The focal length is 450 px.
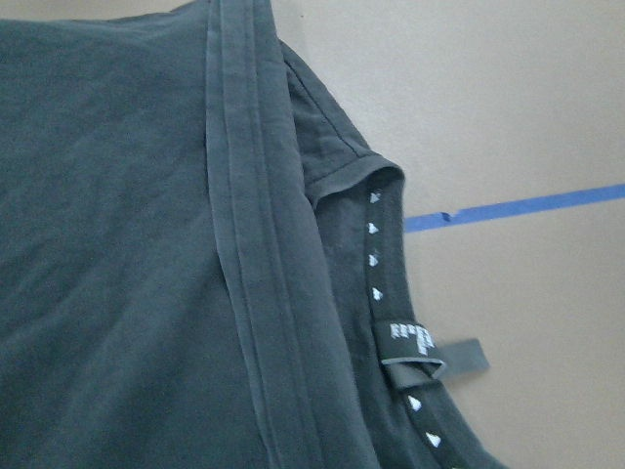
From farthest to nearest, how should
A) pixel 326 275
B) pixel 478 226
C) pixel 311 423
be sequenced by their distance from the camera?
pixel 478 226 > pixel 326 275 > pixel 311 423

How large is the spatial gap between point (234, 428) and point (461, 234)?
16.9 centimetres

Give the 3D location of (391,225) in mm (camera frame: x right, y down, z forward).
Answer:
(45, -5, 265)

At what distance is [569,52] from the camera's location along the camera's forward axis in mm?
347

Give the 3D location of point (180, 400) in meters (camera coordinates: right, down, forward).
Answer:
(-0.065, 0.082, 0.221)

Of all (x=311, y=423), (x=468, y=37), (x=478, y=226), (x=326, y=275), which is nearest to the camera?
(x=311, y=423)

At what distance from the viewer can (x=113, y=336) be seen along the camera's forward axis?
234 millimetres

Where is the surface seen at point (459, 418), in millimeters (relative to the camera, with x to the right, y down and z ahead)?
(72, 91, 222)

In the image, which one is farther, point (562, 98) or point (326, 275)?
point (562, 98)

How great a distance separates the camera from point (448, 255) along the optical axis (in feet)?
0.886

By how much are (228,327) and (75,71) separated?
0.196 metres

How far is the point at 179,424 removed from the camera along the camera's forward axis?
218mm

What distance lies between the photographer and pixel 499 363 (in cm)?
24.5

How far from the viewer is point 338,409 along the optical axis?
0.213m

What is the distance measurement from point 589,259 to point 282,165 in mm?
194

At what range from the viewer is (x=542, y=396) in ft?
0.783

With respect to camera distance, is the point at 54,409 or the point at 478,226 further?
the point at 478,226

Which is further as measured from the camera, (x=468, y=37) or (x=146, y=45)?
(x=468, y=37)

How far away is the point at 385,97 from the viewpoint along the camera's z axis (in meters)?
0.319

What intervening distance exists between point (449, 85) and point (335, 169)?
0.119 m

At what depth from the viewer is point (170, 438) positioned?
21.5 cm

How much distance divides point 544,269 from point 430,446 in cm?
12.6

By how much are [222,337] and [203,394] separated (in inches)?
1.13
